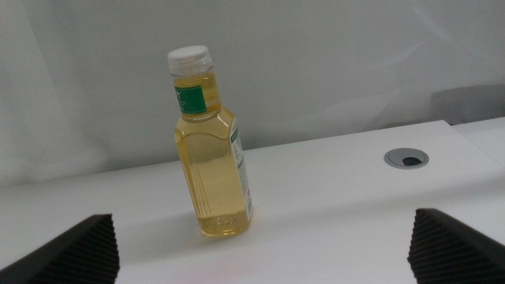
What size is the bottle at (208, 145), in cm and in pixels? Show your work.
Real span ≈ 20.3 cm
Edges: (188, 46), (226, 235)
Span in the image = √((226 - 188)² + (235 - 46)²) = 193 px
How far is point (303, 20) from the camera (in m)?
0.522
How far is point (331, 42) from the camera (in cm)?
54.2
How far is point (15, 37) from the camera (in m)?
0.496
